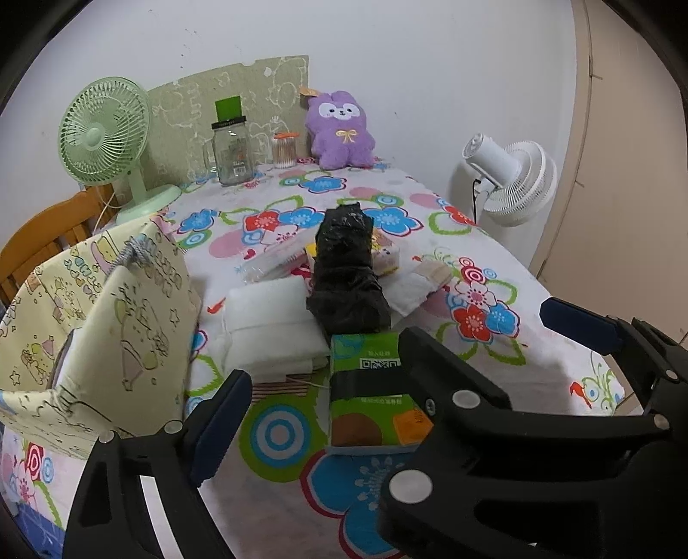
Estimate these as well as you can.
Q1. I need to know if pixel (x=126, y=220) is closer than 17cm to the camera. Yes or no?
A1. No.

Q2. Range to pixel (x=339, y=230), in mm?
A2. 192mm.

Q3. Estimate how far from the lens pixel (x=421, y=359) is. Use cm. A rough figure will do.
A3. 9cm.

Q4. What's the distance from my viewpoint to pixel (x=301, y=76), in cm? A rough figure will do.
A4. It's about 46cm away.

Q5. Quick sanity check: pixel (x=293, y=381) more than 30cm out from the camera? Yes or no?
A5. No.

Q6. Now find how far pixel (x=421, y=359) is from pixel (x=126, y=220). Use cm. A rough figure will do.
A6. Straight line: 61cm.

